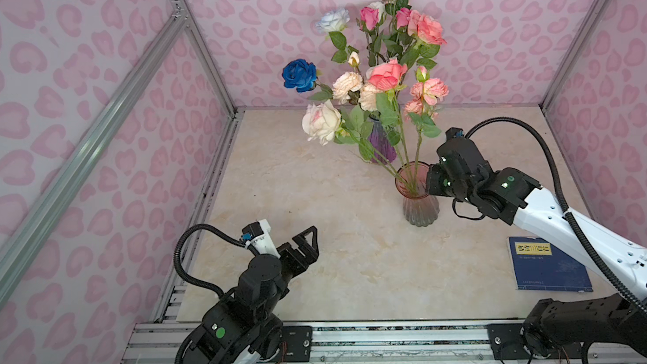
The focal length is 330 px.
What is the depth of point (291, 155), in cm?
110.1
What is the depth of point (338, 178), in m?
1.042
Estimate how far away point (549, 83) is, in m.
1.195
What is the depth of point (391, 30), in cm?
88.3
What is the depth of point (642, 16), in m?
0.831
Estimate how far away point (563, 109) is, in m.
1.172
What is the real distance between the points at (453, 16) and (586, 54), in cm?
44.5
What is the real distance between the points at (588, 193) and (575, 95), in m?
0.322
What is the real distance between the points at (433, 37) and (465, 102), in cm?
56.8
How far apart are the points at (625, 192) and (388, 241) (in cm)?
66.4
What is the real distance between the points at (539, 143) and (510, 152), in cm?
51.7
